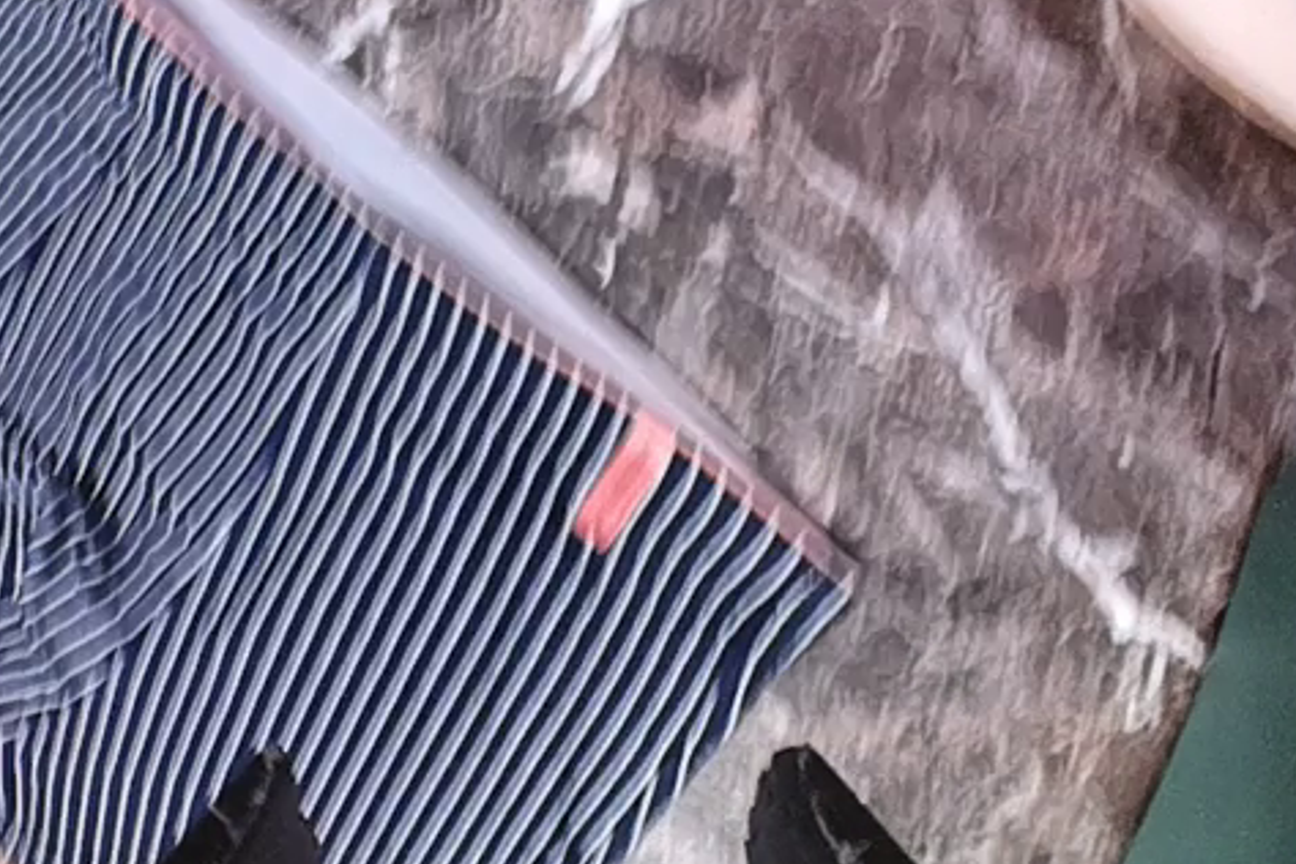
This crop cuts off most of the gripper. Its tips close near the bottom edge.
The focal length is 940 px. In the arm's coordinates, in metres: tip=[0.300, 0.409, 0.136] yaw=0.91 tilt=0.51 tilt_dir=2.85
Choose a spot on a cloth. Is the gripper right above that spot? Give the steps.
Cloth: at (176, 479)
Spot straight below the gripper: (631, 596)
Error right in the picture ≈ -0.119 m
Error up in the picture ≈ 0.024 m
Picture right, in the arm's axes = (cos(yaw), sin(yaw)) = (cos(0.91), sin(0.91)) = (0.614, 0.790)
Picture up, in the arm's axes = (-sin(yaw), cos(yaw)) = (-0.790, 0.614)
Move = error right × picture right + error up × picture up = -0.119 × (0.614, 0.790) + 0.024 × (-0.790, 0.614) = (-0.092, -0.079) m
New position = tip + move = (0.300, 0.409) + (-0.092, -0.079) = (0.208, 0.330) m
Length of the move = √((-0.092)² + (-0.079)²) = 0.121 m
Lined up (within 0.02 m)? 0.121 ≥ 0.02, so no
